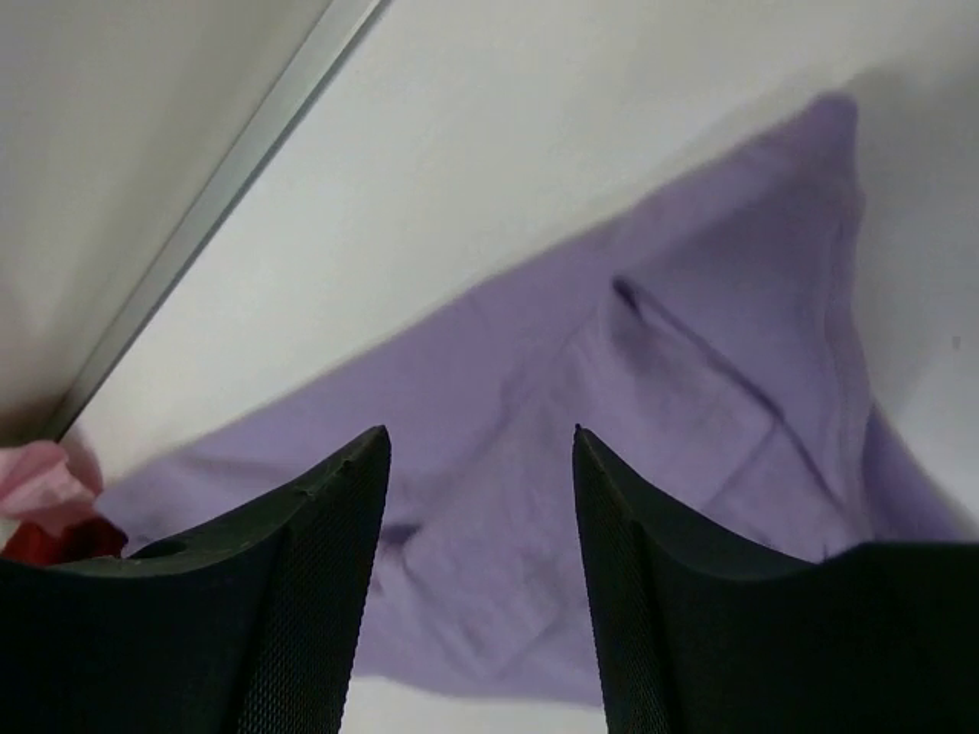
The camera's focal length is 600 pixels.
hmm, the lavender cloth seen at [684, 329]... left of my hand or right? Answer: Right, I think.
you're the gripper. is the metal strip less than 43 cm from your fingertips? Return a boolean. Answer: true
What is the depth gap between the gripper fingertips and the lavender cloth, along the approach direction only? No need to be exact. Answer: 6 cm ahead.
